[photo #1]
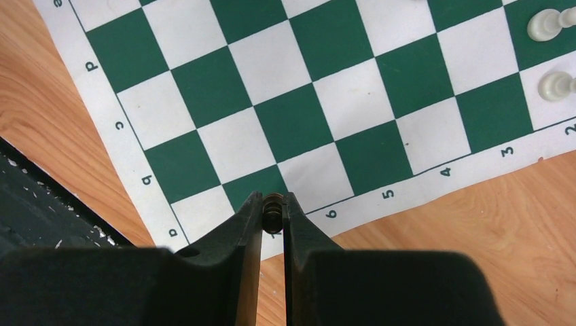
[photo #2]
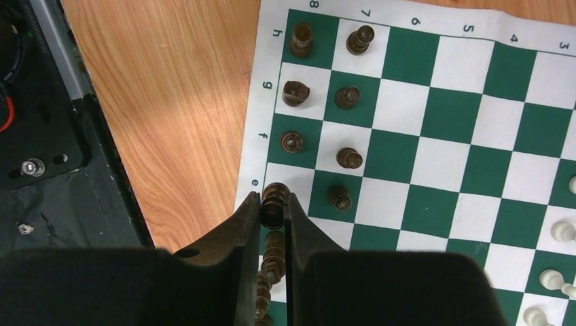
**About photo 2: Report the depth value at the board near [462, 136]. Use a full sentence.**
From the lens, the board near [462, 136] is about 21.8 cm away.

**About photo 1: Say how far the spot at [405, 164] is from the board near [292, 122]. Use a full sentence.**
A straight line from the spot at [405, 164] to the board near [292, 122] would be 7.3 cm long.

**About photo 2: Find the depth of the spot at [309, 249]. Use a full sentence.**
In camera coordinates, the spot at [309, 249] has a depth of 7.8 cm.

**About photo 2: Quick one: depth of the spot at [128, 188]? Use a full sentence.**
Seen from the camera, the spot at [128, 188] lies at a depth of 22.8 cm.

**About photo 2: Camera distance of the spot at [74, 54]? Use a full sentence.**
The distance between the lens and the spot at [74, 54] is 21.4 cm.

